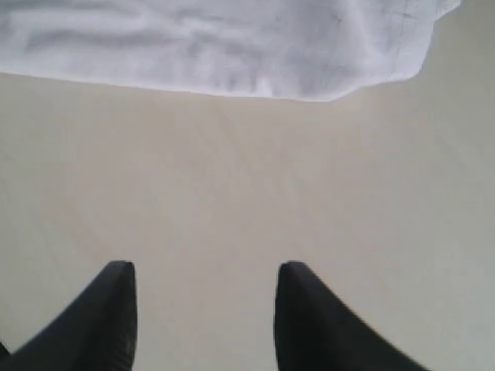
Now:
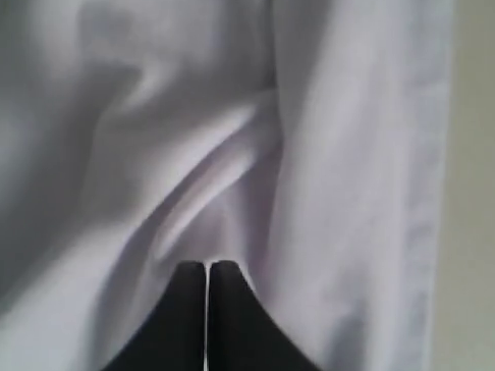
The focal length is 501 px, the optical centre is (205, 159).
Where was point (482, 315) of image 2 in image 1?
[244, 202]
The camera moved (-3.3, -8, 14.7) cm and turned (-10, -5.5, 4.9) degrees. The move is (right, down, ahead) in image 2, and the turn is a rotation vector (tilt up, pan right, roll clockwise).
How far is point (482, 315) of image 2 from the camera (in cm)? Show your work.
Same point in image 1: (244, 202)
Lens distortion: small
Without the rotation = (244, 202) rotated by (10, 5.5, -4.9) degrees = (293, 109)
Disparity in y = 109 − 315 = -206 px
Pixels from centre = 109 − 159 = -50 px
Depth = (focal length × move down − pixels from centre × move ahead) ÷ disparity = (501 × (-8) − (-50) × 14.7) ÷ (-206) = (-4008 − (-735)) ÷ (-206) = -3273 ÷ (-206) = 15.9 cm
